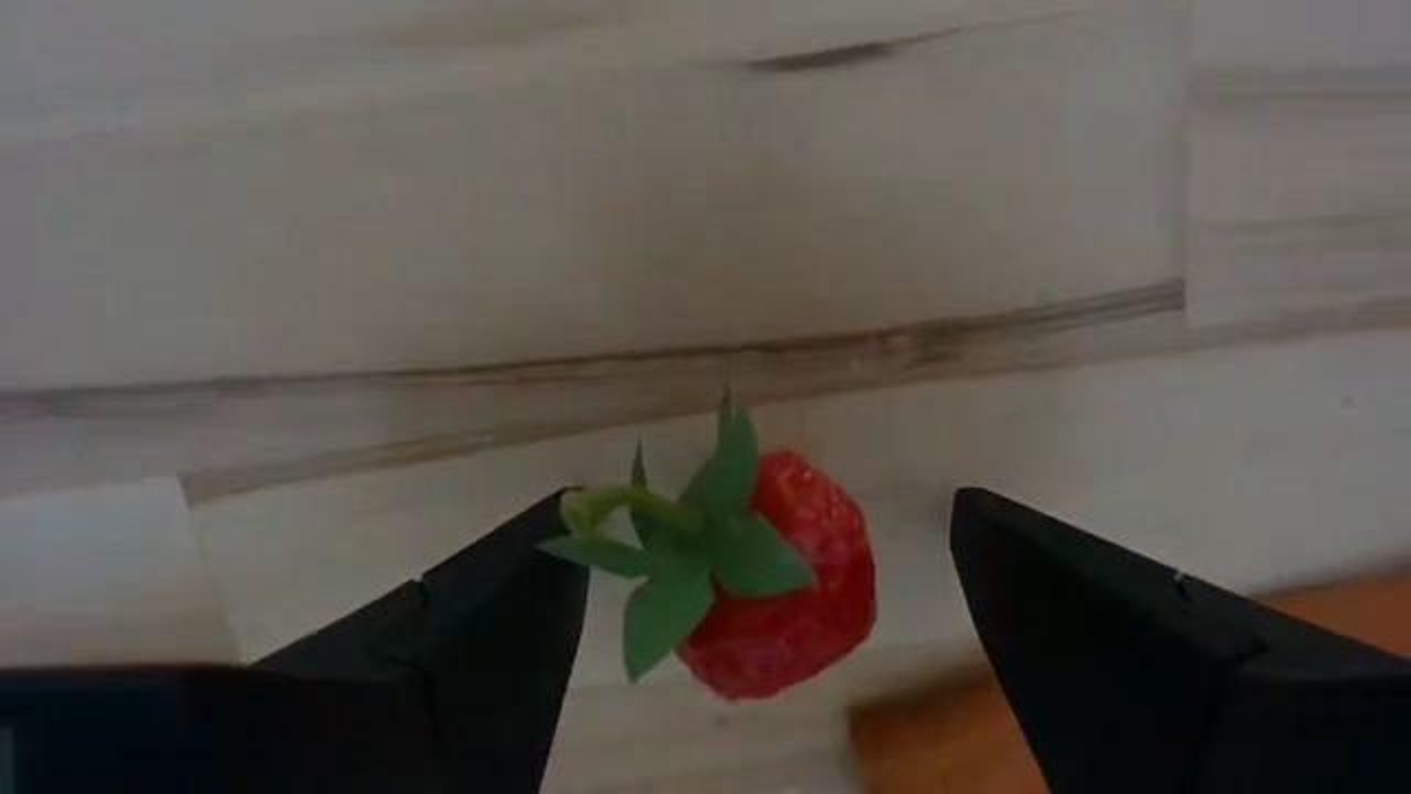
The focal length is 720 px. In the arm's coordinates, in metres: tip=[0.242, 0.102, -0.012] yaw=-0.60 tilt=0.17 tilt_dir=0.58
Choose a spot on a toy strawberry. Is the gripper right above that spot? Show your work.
Toy strawberry: pixel (772, 587)
Spot straight below the gripper: (776, 528)
Offset right in the image ≈ -0.005 m
Offset up in the image ≈ 0.002 m
Image right, in the arm's axes = (cos(yaw), sin(yaw)) = (cos(-0.60), sin(-0.60)) = (0.825, -0.565)
Image up, in the arm's axes = (-sin(yaw), cos(yaw)) = (0.565, 0.825)
Move = offset right · image right + offset up · image up = -0.005 · (0.825, -0.565) + 0.002 · (0.565, 0.825) = (-0.003, 0.004) m
New position = tip + move = (0.242, 0.102) + (-0.003, 0.004) = (0.239, 0.106) m
Length of the move = √((-0.003)² + 0.004²) = 0.005 m
Lined up (within 0.02 m)? 0.005 < 0.02, so yes
